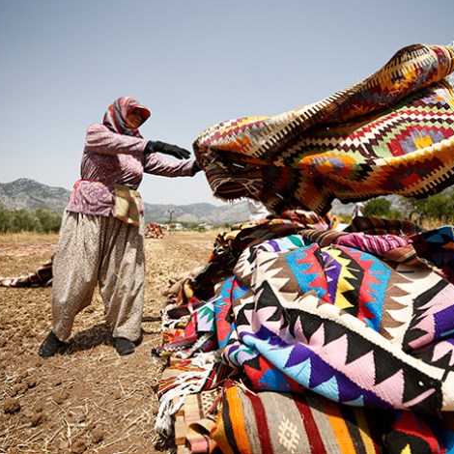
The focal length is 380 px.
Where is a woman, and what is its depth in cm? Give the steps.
Location: (108, 226)
Endpoints: (50, 355), (135, 100)
Apparent size = √((135 - 50)² + (355 - 100)²) = 269 px
True size ≈ 170.7 cm
Distance = focal length · true size / apparent size = 380 · 170.7 / 269 = 241.1 cm
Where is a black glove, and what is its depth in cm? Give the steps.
Location: (167, 149)
Endpoints: (147, 144), (189, 155)
Apparent size = √((189 - 147)² + (155 - 144)²) = 43 px
True size ≈ 25.9 cm
Distance = focal length · true size / apparent size = 380 · 25.9 / 43 = 228.9 cm
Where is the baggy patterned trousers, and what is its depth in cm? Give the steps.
Location: (100, 268)
Endpoints: (95, 215), (114, 337)
Apparent size = √((114 - 95)² + (337 - 215)²) = 123 px
True size ≈ 78.3 cm
Distance = focal length · true size / apparent size = 380 · 78.3 / 123 = 241.9 cm
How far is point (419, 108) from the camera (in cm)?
146.6
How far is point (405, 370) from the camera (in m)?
1.054
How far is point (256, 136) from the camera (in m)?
1.517
